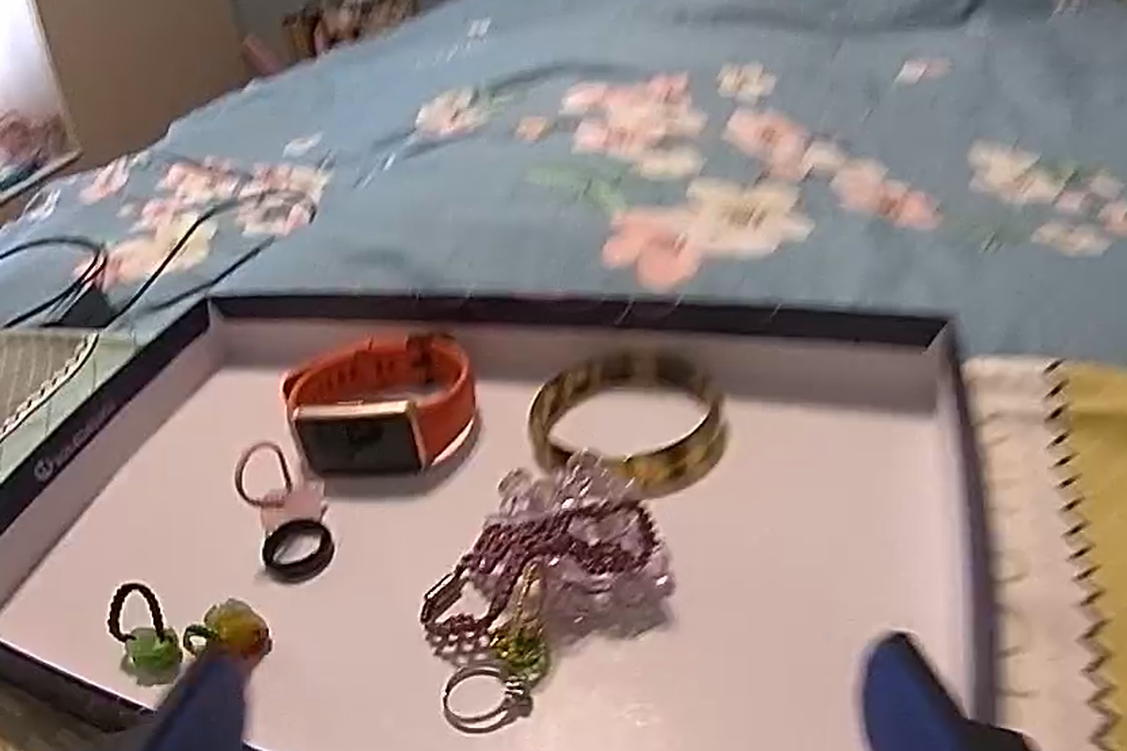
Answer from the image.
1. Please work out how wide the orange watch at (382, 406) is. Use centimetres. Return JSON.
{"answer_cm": 6.2}
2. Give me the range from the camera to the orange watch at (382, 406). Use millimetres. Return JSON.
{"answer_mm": 257}
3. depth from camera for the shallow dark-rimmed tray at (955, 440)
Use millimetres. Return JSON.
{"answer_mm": 220}
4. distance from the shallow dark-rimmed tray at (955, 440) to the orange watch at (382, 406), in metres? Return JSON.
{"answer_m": 0.173}
